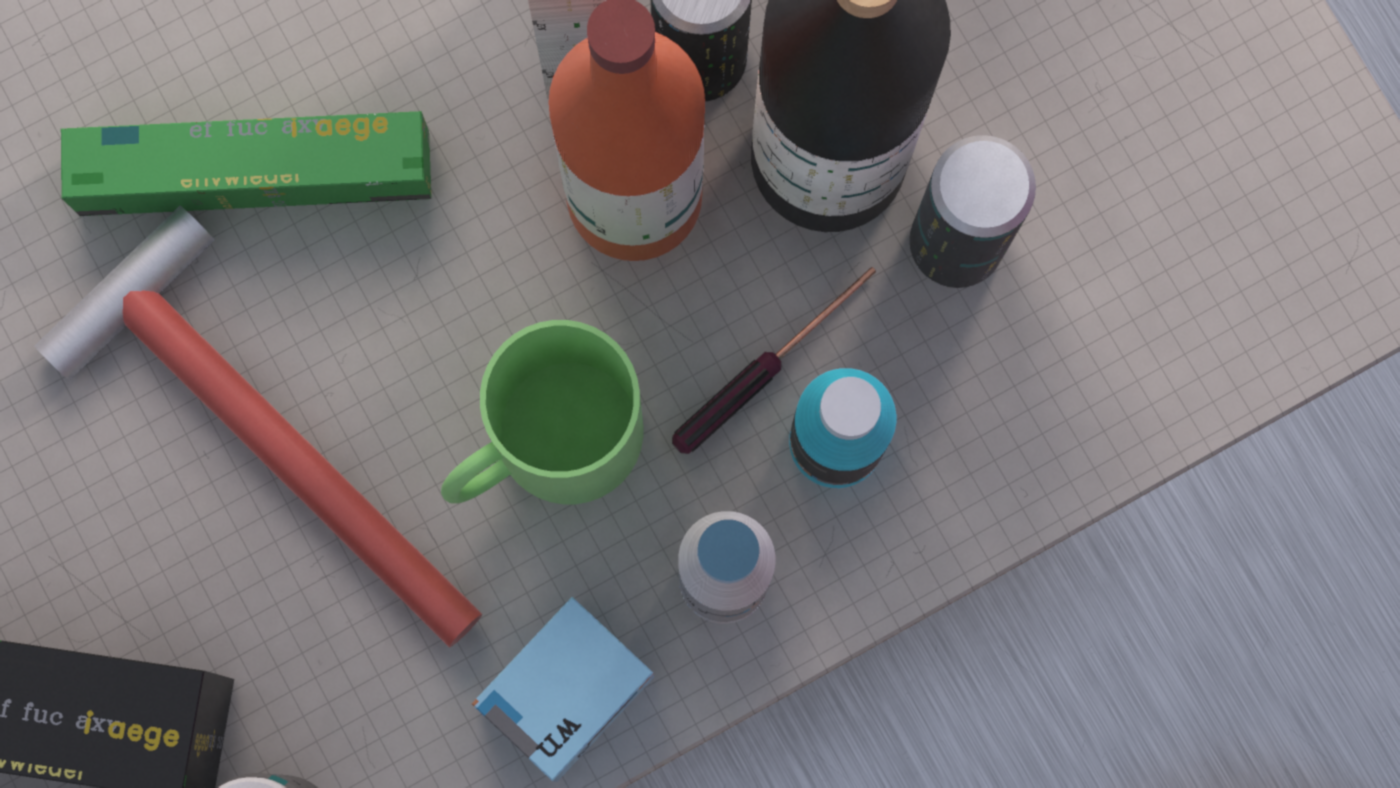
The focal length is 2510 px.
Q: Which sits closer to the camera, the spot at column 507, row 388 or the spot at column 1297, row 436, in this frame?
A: the spot at column 507, row 388
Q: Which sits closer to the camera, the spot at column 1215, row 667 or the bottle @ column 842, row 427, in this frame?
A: the bottle @ column 842, row 427
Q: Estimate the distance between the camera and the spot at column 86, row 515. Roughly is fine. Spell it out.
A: one hundred thirty-seven centimetres
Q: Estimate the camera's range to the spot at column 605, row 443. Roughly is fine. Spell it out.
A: one hundred thirty-seven centimetres
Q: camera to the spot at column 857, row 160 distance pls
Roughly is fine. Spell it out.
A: one hundred twenty-four centimetres
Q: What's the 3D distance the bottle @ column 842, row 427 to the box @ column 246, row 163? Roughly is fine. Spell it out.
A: thirty-six centimetres
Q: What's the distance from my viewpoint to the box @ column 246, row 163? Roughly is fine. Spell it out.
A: one hundred thirty-six centimetres
